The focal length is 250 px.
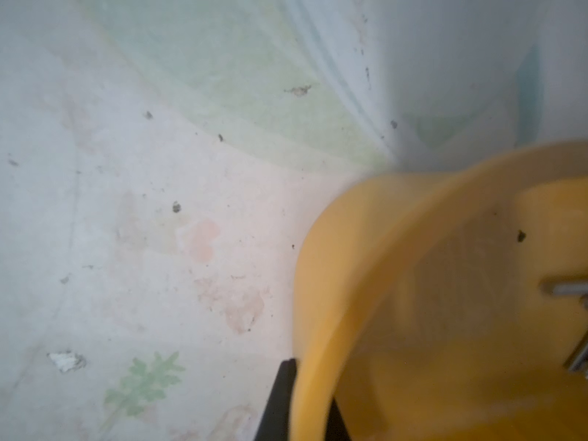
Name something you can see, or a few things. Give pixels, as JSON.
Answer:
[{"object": "box", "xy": [396, 228]}]

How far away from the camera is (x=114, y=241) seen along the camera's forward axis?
9.5 centimetres

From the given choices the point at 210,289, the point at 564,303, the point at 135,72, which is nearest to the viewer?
the point at 135,72

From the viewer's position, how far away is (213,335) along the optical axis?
4.38 inches

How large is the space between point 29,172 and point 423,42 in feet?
0.510

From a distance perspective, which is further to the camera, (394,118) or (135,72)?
(394,118)

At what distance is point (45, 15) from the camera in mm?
79

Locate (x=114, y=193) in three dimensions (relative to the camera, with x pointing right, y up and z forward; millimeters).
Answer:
(-67, 9, 92)

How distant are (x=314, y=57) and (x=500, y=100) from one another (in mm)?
92

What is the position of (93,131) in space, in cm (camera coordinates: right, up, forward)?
(-7.0, 2.9, 8.7)

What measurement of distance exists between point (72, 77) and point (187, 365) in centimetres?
11.2

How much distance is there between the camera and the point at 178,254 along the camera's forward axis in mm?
101

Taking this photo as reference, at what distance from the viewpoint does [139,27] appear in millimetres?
84

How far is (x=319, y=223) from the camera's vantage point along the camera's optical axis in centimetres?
10.7

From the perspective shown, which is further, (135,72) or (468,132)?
(468,132)

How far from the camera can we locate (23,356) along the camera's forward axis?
96 millimetres

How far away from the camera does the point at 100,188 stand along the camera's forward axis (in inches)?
3.58

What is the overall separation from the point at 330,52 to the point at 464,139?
7.3 centimetres
